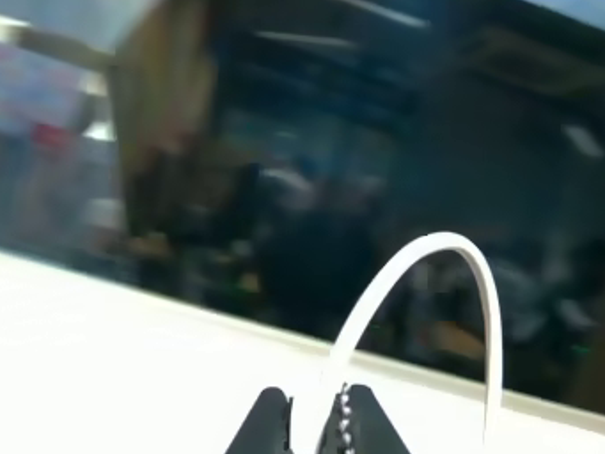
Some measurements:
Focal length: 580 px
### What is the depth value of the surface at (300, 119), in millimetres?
595 millimetres

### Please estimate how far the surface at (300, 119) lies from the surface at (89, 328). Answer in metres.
0.301 metres

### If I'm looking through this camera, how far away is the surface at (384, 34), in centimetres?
58.8 centimetres

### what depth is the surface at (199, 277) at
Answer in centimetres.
60.9 centimetres

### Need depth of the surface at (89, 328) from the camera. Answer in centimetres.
58.6 centimetres

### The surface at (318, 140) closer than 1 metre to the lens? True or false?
true

